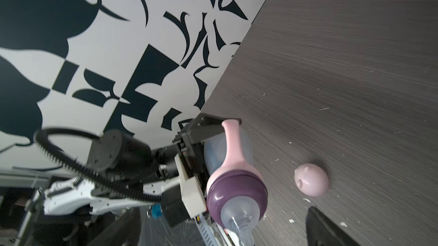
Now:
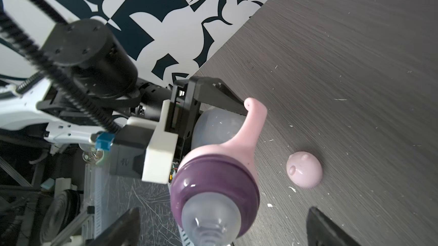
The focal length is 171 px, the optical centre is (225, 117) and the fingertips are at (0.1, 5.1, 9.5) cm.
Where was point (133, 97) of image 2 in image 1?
[152, 165]
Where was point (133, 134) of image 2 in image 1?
[169, 196]
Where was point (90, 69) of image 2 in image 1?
[117, 165]
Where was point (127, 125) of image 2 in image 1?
[162, 193]
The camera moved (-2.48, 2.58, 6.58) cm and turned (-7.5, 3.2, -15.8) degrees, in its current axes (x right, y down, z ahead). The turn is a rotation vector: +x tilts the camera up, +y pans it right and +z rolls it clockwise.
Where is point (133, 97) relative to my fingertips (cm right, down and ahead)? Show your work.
Same point in image 1: (152, 165)
Lens distortion: small, but non-square pixels can throw off triangulation
Depth by eye ≈ 20.5 cm
Right of the camera ≈ -11.1 cm
Down from the camera ≈ -2.2 cm
From the fingertips = (right, down, depth) - fingertips = (-11.1, -2.2, 20.5) - (0.1, 5.1, 9.5) = (-11.2, -7.3, 11.0) cm
Between the fingers? no
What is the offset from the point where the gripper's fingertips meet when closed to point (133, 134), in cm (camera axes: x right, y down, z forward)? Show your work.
Same point in image 1: (169, 196)
Lens distortion: small, but non-square pixels can throw off triangulation
Depth by eye ≈ 13.8 cm
Right of the camera = (x - centre x) * depth / focal length = (133 - 225) * 13.8 / 171 = -7.4 cm
Down from the camera = (y - centre y) * depth / focal length = (134 - 117) * 13.8 / 171 = 1.4 cm
From the fingertips = (right, down, depth) - fingertips = (-7.4, 1.4, 13.8) - (0.1, 5.1, 9.5) = (-7.5, -3.7, 4.3) cm
Between the fingers? no
